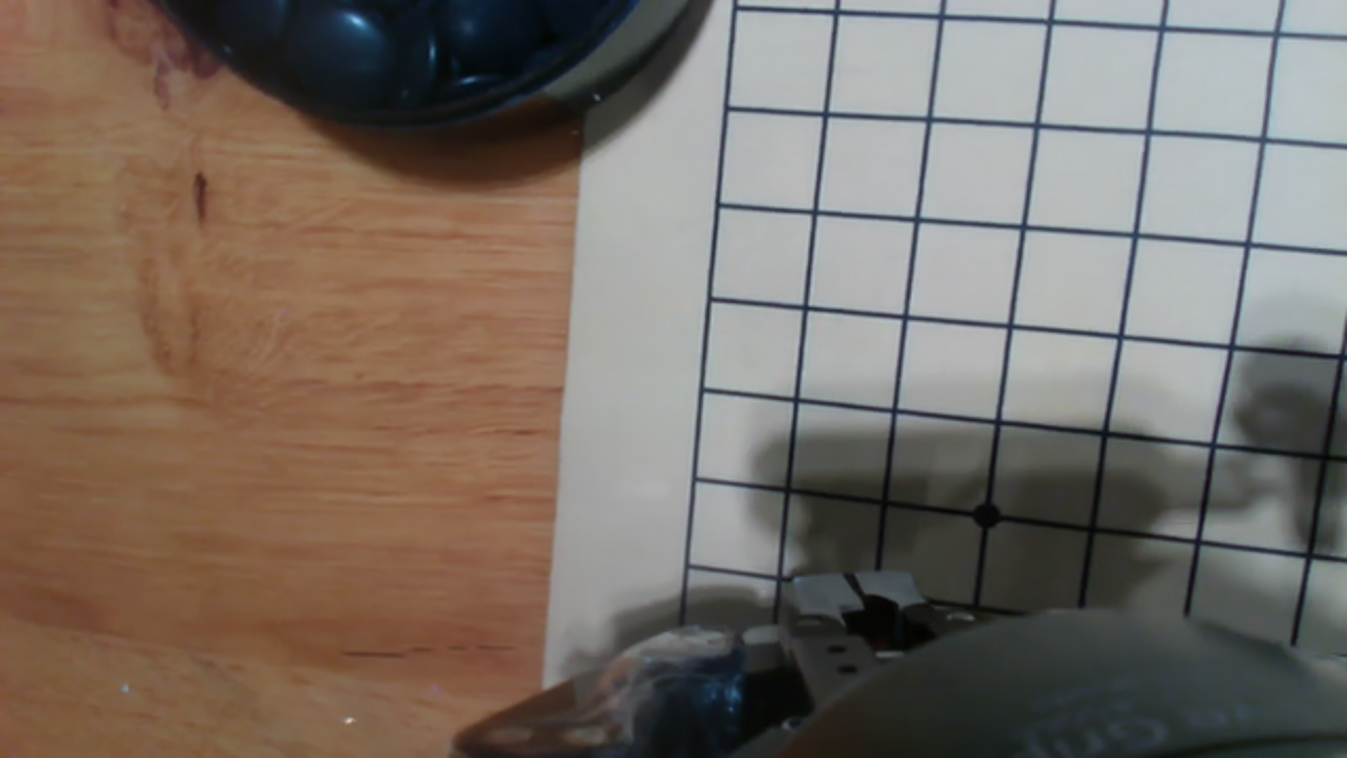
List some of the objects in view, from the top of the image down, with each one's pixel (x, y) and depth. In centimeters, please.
- black Go stone: [419, 51]; 20.0 cm
- black Go stone: [346, 55]; 20.2 cm
- dark bowl: [379, 64]; 20.1 cm
- black Go stone: [466, 87]; 20.0 cm
- white Go board: [1009, 306]; 22.2 cm

